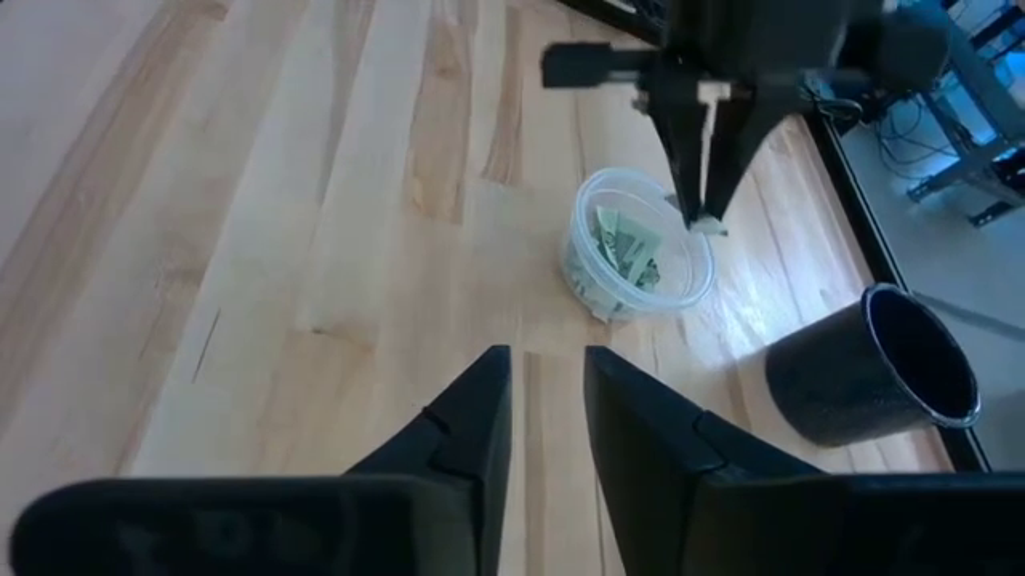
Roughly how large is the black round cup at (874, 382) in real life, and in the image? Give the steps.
True size ≈ 12.3 cm
Edge pixels: (796, 428), (952, 337)
Apparent size = √((952 − 796)² + (428 − 337)²) = 181 px
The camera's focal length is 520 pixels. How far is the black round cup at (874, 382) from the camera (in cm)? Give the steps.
Distance from the camera = focal length × true size / apparent size = 520 × 12.3 / 181 = 35.3 cm
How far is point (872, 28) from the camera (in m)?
0.236
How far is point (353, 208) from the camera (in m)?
0.313
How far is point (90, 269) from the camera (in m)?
0.237
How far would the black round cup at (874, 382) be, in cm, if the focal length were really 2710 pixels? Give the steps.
Distance from the camera = focal length × true size / apparent size = 2710 × 12.3 / 181 = 184.2 cm
